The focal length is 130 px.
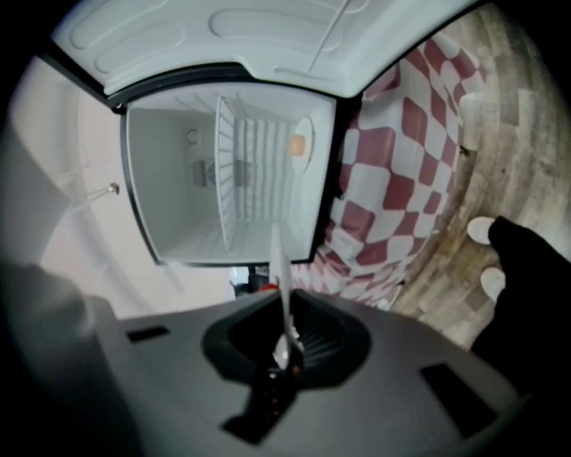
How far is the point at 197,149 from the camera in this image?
348mm

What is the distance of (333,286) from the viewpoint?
0.320 metres

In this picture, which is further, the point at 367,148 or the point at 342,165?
the point at 342,165

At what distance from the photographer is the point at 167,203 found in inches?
11.83

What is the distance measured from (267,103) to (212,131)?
0.215 metres

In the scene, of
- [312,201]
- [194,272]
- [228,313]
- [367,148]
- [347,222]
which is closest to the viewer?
[228,313]

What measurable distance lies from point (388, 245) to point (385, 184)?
16.1cm

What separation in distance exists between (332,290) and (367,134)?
1.186 ft

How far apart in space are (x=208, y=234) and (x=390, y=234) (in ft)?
1.635

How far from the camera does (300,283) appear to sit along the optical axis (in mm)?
568

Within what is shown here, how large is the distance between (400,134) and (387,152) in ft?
0.119

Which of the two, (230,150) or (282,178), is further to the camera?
(282,178)

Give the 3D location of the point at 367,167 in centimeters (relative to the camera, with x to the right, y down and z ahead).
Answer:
(13.9, -10.2, 20.7)

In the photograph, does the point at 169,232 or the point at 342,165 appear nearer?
the point at 342,165

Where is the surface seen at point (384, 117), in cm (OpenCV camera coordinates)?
(15.2, -17.1, 15.1)

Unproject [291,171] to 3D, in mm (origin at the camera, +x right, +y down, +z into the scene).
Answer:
(10, -186, 449)

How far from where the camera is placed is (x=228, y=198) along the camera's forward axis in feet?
1.117

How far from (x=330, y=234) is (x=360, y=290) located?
0.216m

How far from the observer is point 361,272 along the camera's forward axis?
0.280m

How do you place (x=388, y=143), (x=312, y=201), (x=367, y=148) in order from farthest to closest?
(x=312, y=201)
(x=367, y=148)
(x=388, y=143)

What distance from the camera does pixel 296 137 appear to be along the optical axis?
31.3cm

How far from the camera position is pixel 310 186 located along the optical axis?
32.6 cm

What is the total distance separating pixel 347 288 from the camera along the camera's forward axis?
33.2 cm
